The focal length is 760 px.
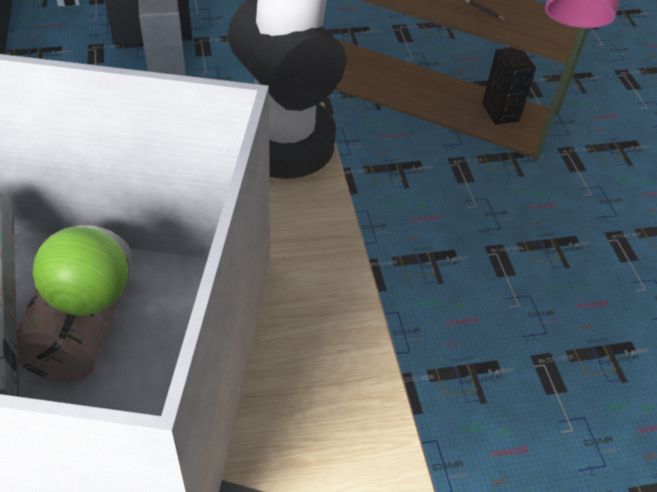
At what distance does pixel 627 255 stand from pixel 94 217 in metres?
1.363

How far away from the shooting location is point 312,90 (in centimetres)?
77.2

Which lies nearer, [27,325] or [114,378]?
[27,325]

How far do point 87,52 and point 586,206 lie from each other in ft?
4.627

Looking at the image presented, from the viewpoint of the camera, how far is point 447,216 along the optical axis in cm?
179.7

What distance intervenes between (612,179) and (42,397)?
5.269ft

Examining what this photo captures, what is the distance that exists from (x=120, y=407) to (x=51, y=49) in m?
1.748

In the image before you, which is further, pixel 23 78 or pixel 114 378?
pixel 114 378

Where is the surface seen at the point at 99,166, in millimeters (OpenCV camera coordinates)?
(-205, -72, 681)

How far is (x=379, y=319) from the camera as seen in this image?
728mm

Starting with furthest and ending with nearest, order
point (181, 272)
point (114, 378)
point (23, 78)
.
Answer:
point (181, 272), point (114, 378), point (23, 78)

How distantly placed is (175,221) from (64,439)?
0.325 meters

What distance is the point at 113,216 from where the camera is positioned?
732 millimetres

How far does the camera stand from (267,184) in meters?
0.667

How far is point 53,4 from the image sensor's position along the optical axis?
2.285 metres

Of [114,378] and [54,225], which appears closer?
[114,378]

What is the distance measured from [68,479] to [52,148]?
0.315 metres

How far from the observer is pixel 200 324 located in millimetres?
450

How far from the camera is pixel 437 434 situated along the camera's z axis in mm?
1430

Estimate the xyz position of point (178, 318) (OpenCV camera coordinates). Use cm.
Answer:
(-14.0, 6.8, 71.3)

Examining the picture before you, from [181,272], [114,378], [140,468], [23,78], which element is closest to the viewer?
[140,468]

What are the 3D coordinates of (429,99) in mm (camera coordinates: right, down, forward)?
(273, -398, 2065)

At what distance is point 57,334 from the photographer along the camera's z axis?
61.5cm
